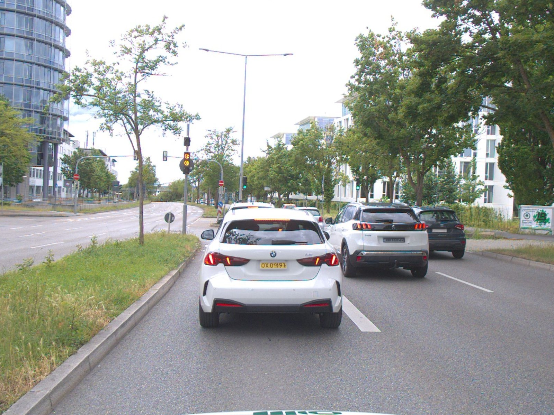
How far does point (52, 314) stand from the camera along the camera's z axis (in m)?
6.19

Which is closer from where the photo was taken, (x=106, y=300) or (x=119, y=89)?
(x=106, y=300)

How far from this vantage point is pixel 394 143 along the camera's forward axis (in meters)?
35.0

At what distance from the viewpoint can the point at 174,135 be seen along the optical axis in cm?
1508

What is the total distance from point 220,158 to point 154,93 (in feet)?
163

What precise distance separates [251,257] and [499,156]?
99.6 feet

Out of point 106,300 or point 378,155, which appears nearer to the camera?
point 106,300

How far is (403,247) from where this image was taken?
36.4ft

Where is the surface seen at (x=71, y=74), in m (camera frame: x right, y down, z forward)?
(-5.70, -3.53, 15.40)

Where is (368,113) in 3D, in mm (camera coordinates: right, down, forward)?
(5164, -5067, 31573)

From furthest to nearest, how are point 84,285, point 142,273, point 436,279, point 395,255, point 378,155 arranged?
point 378,155 → point 436,279 → point 395,255 → point 142,273 → point 84,285

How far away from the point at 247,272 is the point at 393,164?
114 ft

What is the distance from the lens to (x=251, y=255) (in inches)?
253

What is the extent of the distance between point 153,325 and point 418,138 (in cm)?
2891

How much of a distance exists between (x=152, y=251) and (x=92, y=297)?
23.1 ft

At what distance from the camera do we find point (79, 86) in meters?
15.2

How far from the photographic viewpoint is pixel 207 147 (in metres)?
77.6

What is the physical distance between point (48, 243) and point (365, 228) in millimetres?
14765

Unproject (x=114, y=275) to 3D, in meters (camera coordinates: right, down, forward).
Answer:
(-2.75, 1.10, 9.45)

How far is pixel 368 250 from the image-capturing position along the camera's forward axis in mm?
11136

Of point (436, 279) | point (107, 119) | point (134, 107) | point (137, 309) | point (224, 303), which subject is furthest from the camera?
point (107, 119)

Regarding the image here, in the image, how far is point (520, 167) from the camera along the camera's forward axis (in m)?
32.1

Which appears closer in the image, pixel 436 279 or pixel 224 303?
pixel 224 303
